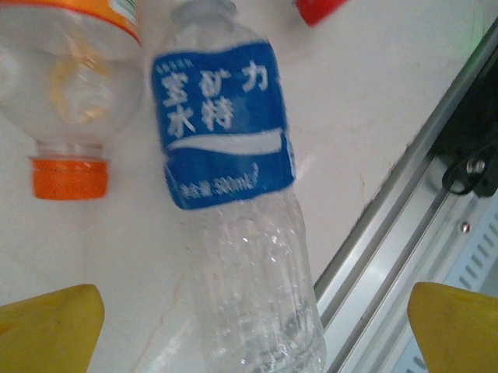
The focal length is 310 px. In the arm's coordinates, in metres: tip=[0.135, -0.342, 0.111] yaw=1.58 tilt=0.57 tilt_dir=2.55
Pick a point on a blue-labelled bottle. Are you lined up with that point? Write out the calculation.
Blue-labelled bottle: pixel (226, 140)
Going straight down, the gripper lands at: (221, 266)
Error right in the picture ~ 0.000 m
Error up in the picture ~ 0.054 m
Picture right, in the arm's axes = (cos(yaw), sin(yaw)) = (cos(1.58), sin(1.58)) = (-0.009, 1.000)
Picture up, in the arm's axes = (-sin(yaw), cos(yaw)) = (-1.000, -0.009)
Move = error right * picture right + error up * picture up = 0.000 * (-0.009, 1.000) + 0.054 * (-1.000, -0.009) = (-0.054, 0.000) m
New position = tip + move = (0.135, -0.342) + (-0.054, 0.000) = (0.081, -0.342) m
Length of the move = sqrt((-0.054)**2 + 0.000**2) = 0.054 m
Lined up (within 0.02 m)? 0.054 >= 0.02, so no
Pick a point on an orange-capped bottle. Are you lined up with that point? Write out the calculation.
Orange-capped bottle: pixel (70, 93)
Going straight down, the gripper lands at: (221, 266)
Error right in the picture ~ -0.059 m
Error up in the picture ~ 0.073 m
Picture right, in the arm's axes = (cos(yaw), sin(yaw)) = (cos(1.58), sin(1.58)) = (-0.009, 1.000)
Picture up, in the arm's axes = (-sin(yaw), cos(yaw)) = (-1.000, -0.009)
Move = error right * picture right + error up * picture up = -0.059 * (-0.009, 1.000) + 0.073 * (-1.000, -0.009) = (-0.072, -0.060) m
New position = tip + move = (0.135, -0.342) + (-0.072, -0.060) = (0.063, -0.402) m
Length of the move = sqrt((-0.072)**2 + (-0.060)**2) = 0.094 m
Lined up (within 0.02 m)? 0.094 >= 0.02, so no
